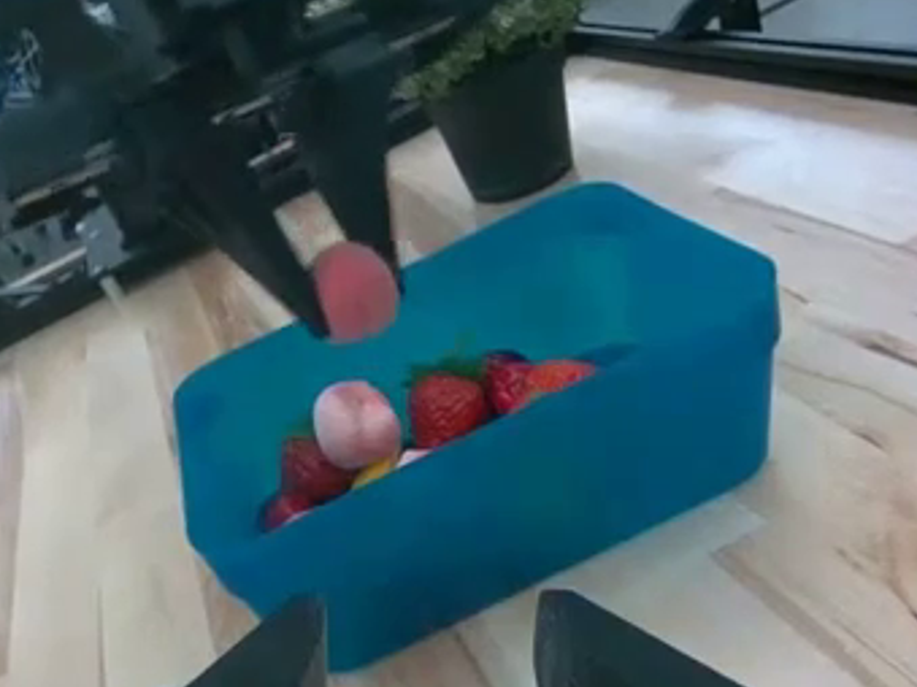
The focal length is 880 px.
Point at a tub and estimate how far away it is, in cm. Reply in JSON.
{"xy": [563, 442], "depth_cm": 25.0}
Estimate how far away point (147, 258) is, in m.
0.69
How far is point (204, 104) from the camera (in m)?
0.27
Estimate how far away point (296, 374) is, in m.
0.35
